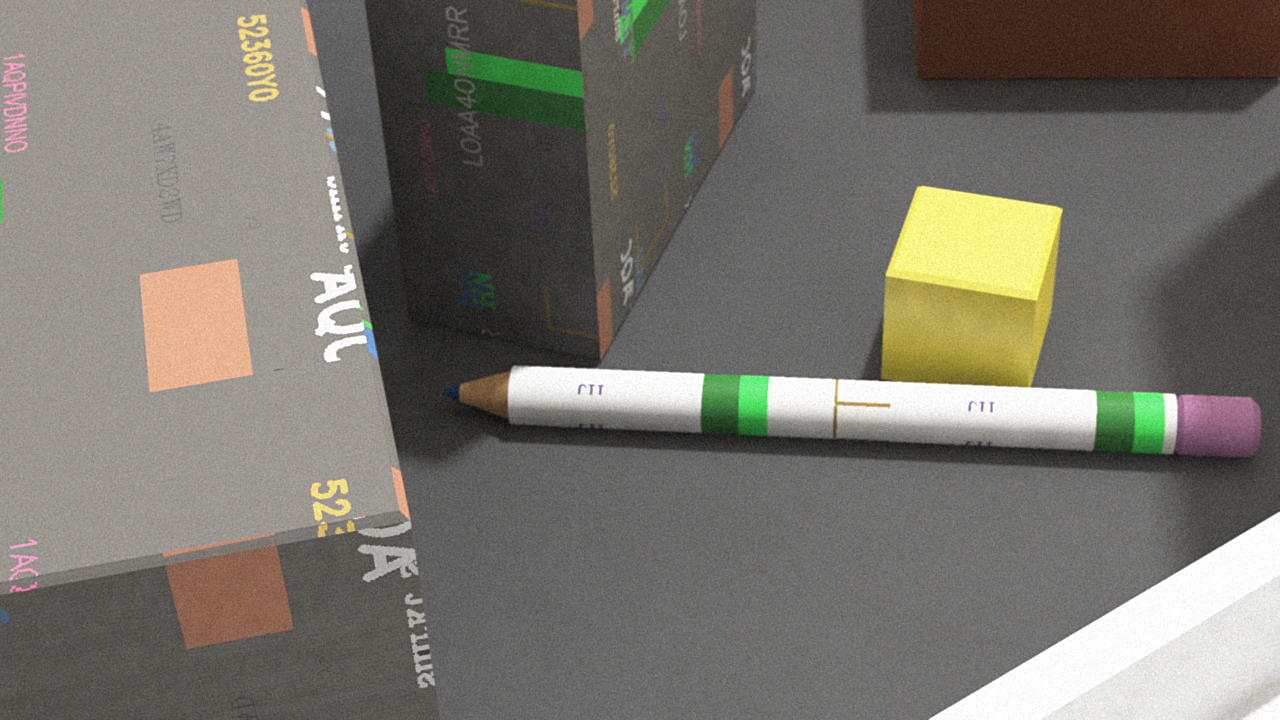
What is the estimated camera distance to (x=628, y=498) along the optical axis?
1.010ft

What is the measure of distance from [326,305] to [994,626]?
104 mm

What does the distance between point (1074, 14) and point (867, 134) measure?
39 mm

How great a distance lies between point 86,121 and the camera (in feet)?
0.84

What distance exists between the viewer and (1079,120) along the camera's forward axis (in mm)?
369

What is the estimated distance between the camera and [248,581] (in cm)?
20.8

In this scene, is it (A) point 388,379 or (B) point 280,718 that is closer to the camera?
(B) point 280,718

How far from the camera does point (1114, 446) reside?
307 mm

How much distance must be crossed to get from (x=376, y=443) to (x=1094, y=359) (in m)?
0.14

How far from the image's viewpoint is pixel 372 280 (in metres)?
0.34

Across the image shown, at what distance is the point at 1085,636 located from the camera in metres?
0.25

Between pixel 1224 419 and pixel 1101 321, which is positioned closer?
pixel 1224 419

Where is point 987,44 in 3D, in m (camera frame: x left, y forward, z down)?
(-0.057, 0.373, -0.052)

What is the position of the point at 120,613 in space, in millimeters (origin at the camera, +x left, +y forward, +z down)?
(47, 207, 23)

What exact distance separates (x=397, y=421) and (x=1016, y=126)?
0.12 m

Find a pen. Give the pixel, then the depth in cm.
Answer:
[870, 410], 30.9 cm

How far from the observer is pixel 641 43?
31.6 centimetres

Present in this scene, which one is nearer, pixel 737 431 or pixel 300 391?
pixel 300 391
